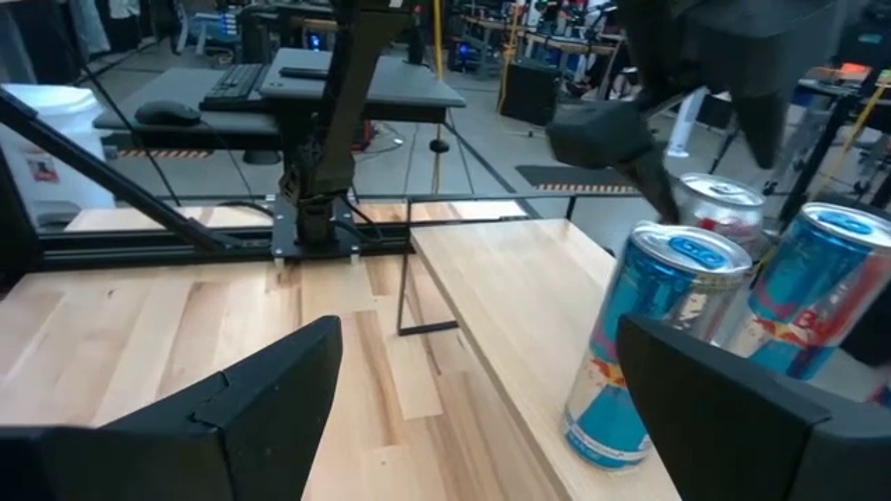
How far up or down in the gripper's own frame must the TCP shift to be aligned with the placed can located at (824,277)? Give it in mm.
You'd move 46 mm down.
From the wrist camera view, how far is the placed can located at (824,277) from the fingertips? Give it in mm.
Around 253 mm, I'd say.
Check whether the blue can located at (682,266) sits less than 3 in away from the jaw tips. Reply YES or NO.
NO
